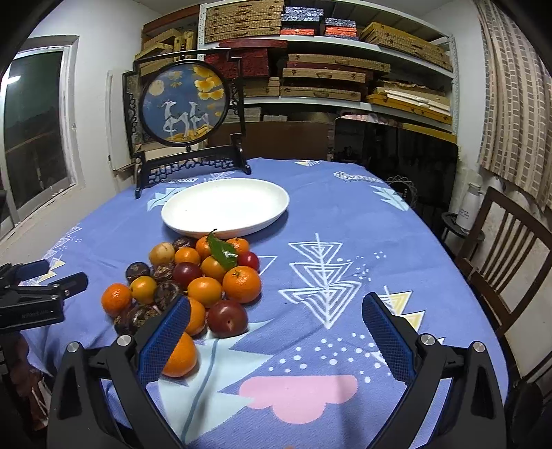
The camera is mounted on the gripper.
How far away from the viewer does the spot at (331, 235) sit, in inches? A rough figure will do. I'd say 14 inches.
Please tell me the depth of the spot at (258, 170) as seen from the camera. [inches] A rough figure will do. Depth: 28 inches.
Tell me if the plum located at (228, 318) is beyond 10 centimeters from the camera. Yes.
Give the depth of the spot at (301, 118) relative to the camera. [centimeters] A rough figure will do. 129 centimeters from the camera.
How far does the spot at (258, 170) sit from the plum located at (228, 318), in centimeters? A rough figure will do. About 61 centimeters.
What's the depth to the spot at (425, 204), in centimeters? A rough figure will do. Maybe 126 centimeters.
